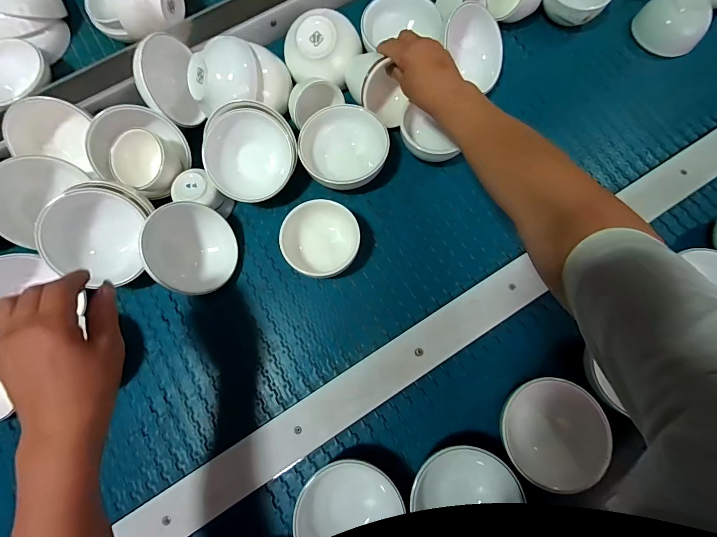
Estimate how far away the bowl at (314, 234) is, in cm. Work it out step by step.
Edge pixels: (278, 239), (360, 239)
True size ≈ 10.7 cm
Size in the image = 360 - 278 = 82 px
Focal length ≈ 350 px
Depth = focal length · true size / size in the image = 350 · 10.7 / 82 = 45.7 cm
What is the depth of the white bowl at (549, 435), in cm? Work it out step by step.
Edge pixels: (556, 377), (556, 493)
True size ≈ 13.6 cm
Size in the image = 493 - 377 = 116 px
Depth = focal length · true size / size in the image = 350 · 13.6 / 116 = 41.0 cm
